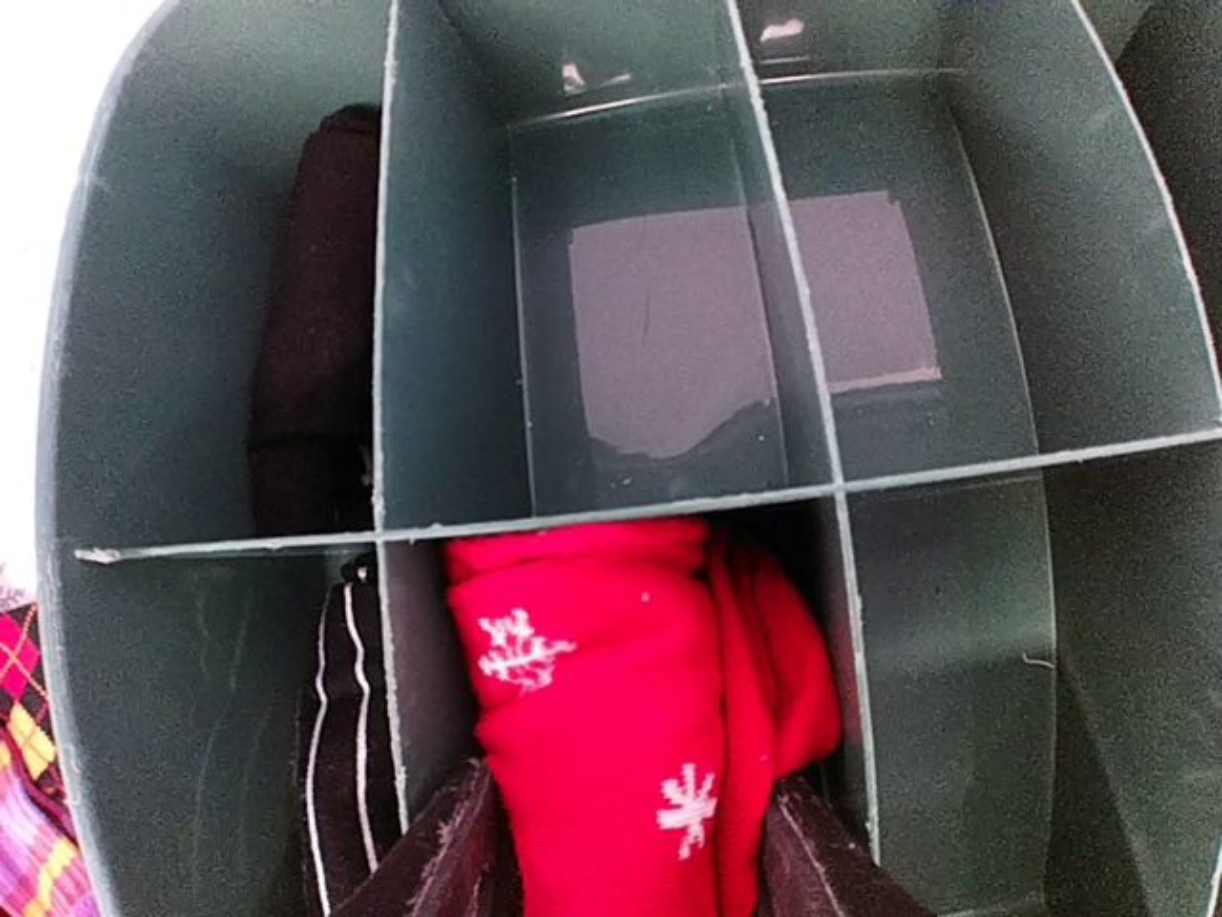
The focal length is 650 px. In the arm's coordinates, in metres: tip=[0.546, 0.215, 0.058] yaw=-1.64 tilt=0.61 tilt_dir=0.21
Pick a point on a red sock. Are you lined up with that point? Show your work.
Red sock: at (600, 726)
Spot straight below the gripper: (623, 787)
Offset right in the image: about 0.000 m
Offset up in the image: about 0.015 m
Image right, in the arm's axes = (cos(yaw), sin(yaw)) = (cos(-1.64), sin(-1.64)) = (-0.069, -0.998)
Image up, in the arm's axes = (-sin(yaw), cos(yaw)) = (0.998, -0.069)
Move = offset right * image right + offset up * image up = 0.000 * (-0.069, -0.998) + 0.015 * (0.998, -0.069) = (0.015, -0.001) m
Goal = tip + move = (0.546, 0.215) + (0.015, -0.001) = (0.561, 0.214) m
Length of the move = sqrt(0.015^2 + (-0.001)^2) = 0.015 m
Lined up (within 0.02 m)? 0.015 < 0.02, so yes
